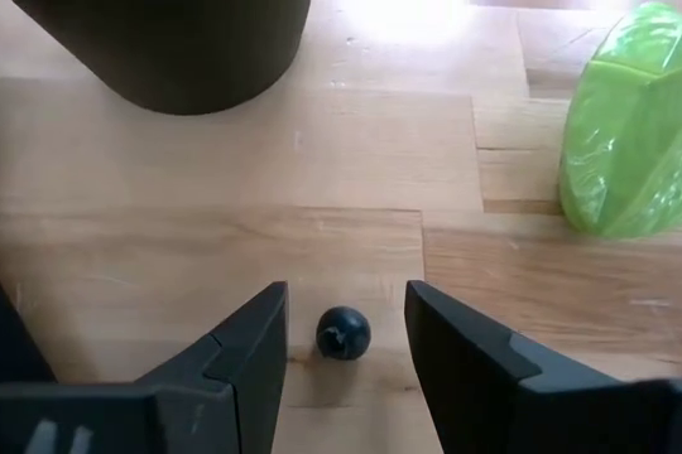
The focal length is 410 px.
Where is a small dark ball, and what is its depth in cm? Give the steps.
Position in the image: (344, 332)
Edge pixels: (316, 332), (370, 332)
Size in the image = 370 - 316 = 54 px
True size ≈ 1.5 cm
Distance from the camera = focal length · true size / size in the image = 410 · 1.5 / 54 = 11.4 cm
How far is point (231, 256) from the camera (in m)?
0.129
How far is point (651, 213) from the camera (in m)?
0.110
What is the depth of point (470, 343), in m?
0.070
